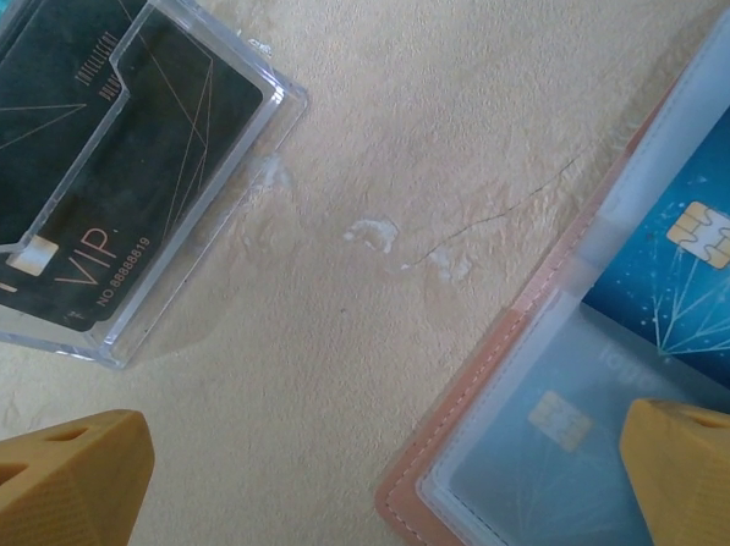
Question: If the gripper closed right now aiming at the blue card at (x=707, y=279), on which side of the blue card at (x=707, y=279), from the camera's view, would the gripper close, left or right?
Answer: Left

Question: Would the paler card at (x=548, y=431) be in the half of this photo touching the neighbouring image if the neighbour went on the right?
Answer: Yes

Question: Going straight to the paler card at (x=548, y=431) from the blue card at (x=707, y=279), does the wrist move toward the image's left or right side?
Answer: Left

Question: If the robot collected items in top-down order as shown in the photo, which of the paler card at (x=548, y=431) or the blue card at (x=707, y=279) would be collected later?
Answer: The paler card

